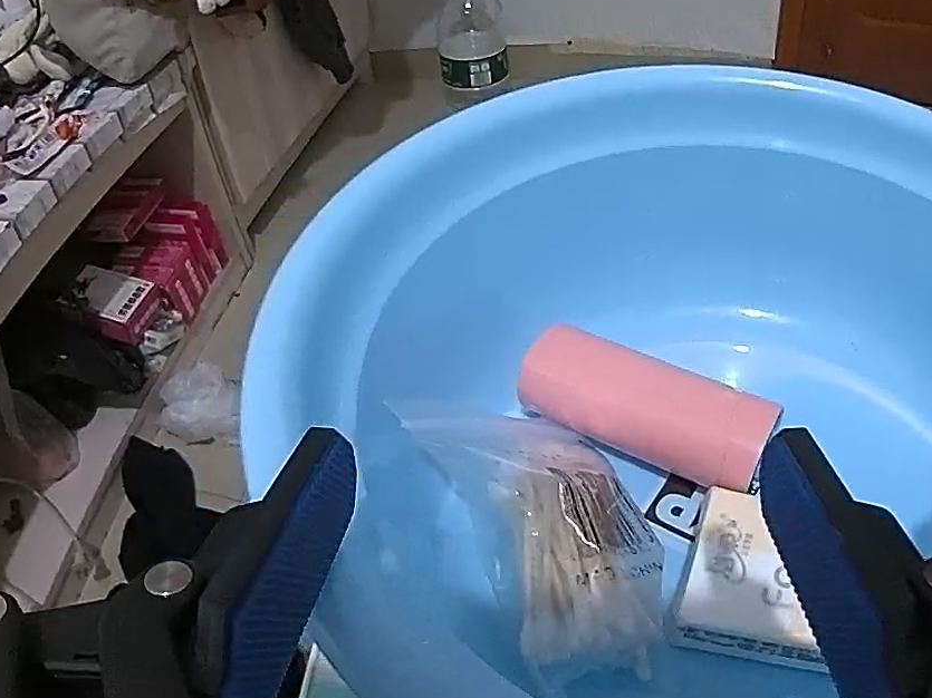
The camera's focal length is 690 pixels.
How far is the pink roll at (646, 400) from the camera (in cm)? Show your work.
Real span ≈ 3.2 cm
Edges: (626, 454), (661, 361)
Span in the image = √((661 - 626)² + (454 - 361)²) = 99 px
Distance from the camera = focal length × real span / span in the image = 690 × 3.2 / 99 = 22.3 cm
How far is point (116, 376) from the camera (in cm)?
79.6
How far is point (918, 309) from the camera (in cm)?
23.1
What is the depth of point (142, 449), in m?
0.796
